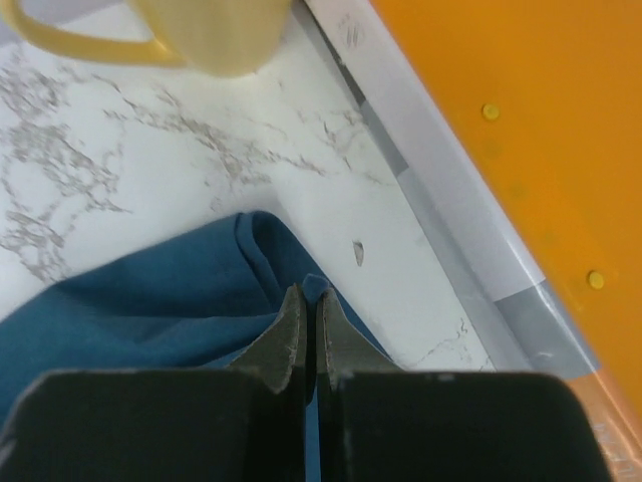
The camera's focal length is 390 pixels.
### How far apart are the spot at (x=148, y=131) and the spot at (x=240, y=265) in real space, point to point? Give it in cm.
Close to 8.6 centimeters.

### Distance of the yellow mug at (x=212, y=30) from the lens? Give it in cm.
It's 16.1 centimeters away.

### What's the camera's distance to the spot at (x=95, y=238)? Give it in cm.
Maybe 19.4 centimeters.

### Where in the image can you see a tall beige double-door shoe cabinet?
I can't tell, because I don't see any tall beige double-door shoe cabinet.

